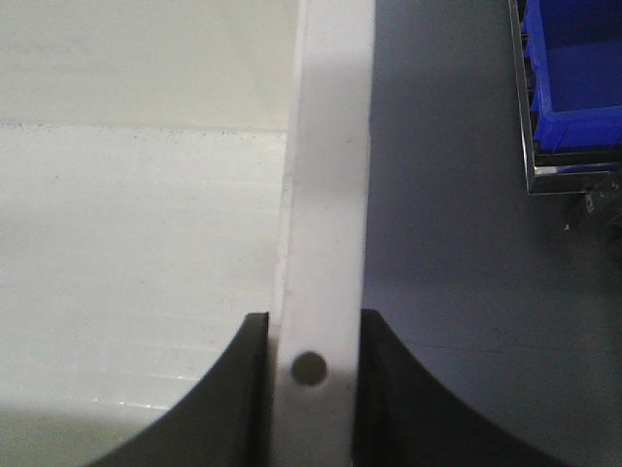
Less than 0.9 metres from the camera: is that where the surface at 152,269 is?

Yes.

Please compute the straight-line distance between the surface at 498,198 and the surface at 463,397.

424 millimetres.

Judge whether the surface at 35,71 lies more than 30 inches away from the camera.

No.

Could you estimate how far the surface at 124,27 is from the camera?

253 millimetres.

